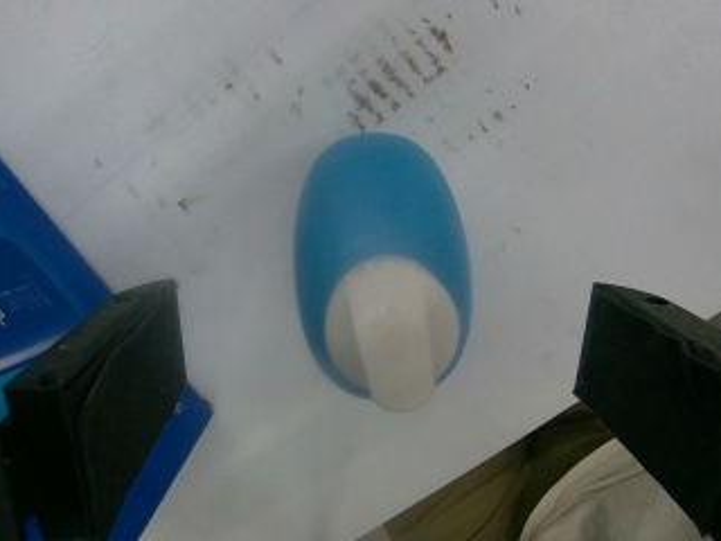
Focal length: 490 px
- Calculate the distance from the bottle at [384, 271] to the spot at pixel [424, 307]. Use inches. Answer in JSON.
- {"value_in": 0.5}
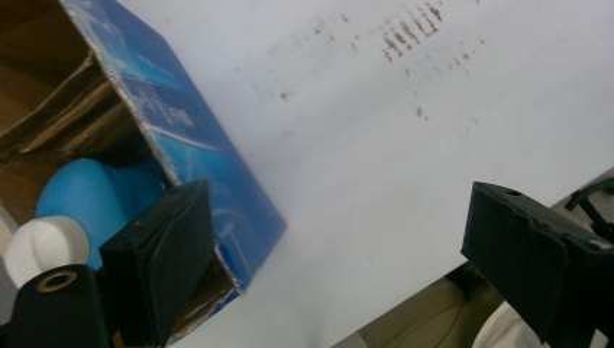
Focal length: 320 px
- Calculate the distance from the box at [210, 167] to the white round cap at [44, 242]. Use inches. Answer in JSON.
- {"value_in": 4.1}
